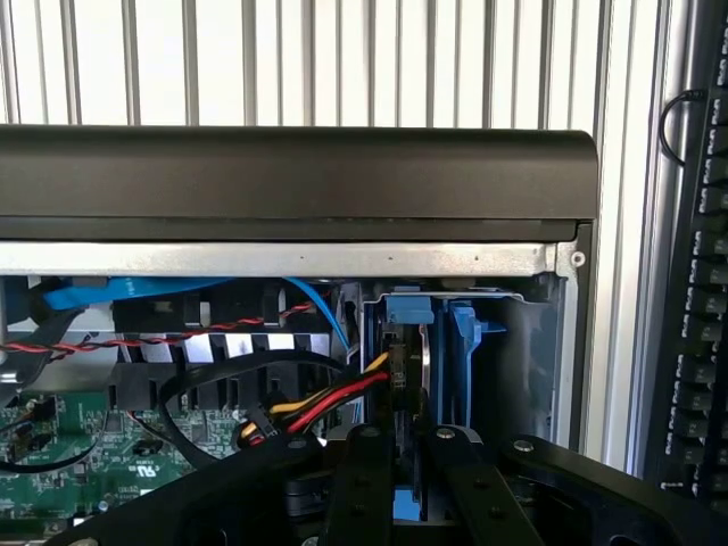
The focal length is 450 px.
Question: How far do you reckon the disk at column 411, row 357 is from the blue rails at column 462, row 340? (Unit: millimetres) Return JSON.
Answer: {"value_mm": 33}

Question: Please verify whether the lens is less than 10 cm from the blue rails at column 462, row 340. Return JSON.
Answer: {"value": false}

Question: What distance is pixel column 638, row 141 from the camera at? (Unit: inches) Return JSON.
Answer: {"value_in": 12.5}

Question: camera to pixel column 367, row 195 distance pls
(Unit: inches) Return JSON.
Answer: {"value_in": 5.6}

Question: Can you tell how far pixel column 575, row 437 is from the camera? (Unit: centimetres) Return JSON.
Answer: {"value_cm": 15.6}

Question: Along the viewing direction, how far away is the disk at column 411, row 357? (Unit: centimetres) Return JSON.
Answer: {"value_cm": 16.9}

